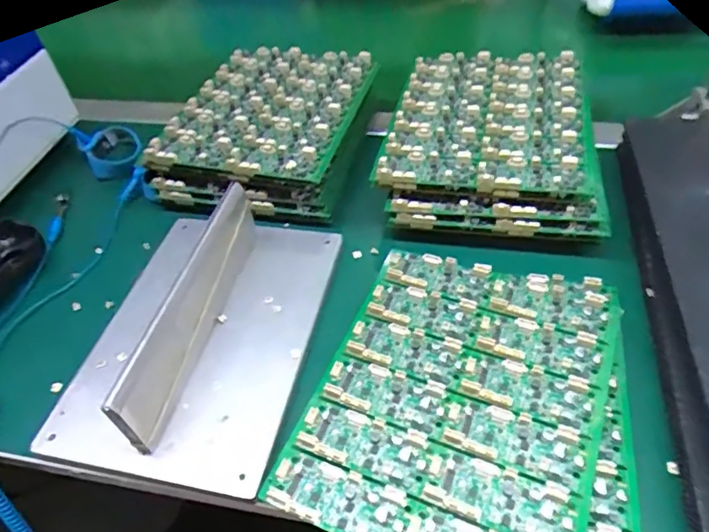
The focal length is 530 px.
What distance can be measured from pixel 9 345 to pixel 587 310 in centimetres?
40.4

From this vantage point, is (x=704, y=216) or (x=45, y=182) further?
(x=45, y=182)

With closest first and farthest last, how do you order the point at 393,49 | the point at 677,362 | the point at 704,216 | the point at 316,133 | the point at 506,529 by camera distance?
the point at 506,529 → the point at 677,362 → the point at 704,216 → the point at 316,133 → the point at 393,49

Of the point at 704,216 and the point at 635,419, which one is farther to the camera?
the point at 704,216

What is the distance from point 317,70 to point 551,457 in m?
0.38

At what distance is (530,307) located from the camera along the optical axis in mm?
337

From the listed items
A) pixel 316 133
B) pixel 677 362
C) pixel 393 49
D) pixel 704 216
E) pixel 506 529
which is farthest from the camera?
pixel 393 49

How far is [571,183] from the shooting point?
353 millimetres

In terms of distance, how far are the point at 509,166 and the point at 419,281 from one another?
10.4cm

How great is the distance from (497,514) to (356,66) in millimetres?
385

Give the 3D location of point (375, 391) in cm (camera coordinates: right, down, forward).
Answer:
(1.3, 7.3, 30.8)

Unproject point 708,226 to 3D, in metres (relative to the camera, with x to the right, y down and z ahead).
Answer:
(0.230, -0.025, 0.343)

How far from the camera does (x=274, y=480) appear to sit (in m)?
0.28

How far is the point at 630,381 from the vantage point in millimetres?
305

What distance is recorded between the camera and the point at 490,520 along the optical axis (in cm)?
25.6

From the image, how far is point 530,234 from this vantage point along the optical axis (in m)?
0.38

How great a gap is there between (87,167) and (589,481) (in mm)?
473

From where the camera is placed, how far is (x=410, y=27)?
1.04m

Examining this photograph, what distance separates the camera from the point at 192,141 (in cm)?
42.8

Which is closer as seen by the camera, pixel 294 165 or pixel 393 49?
pixel 294 165

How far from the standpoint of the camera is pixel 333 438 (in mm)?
290

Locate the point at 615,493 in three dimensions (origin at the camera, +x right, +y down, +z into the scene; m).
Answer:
(0.132, 0.115, 0.266)

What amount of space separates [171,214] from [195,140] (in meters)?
0.07
